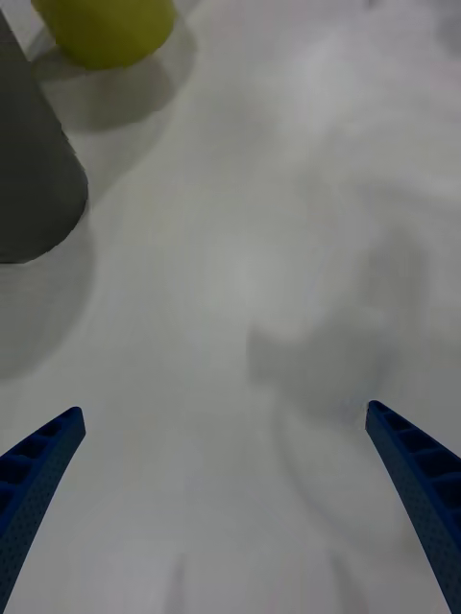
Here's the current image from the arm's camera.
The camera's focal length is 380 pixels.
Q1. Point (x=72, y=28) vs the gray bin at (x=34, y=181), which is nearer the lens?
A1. Closer: the gray bin at (x=34, y=181)

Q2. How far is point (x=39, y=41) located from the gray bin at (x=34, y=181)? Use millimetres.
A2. Around 319 mm, point to point.

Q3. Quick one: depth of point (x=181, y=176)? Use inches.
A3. It's 16.1 in away.

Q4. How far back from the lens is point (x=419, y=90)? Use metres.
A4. Maybe 0.420 m.

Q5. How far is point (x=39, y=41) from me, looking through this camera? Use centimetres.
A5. 49.8 cm from the camera.

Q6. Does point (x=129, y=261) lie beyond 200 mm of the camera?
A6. yes

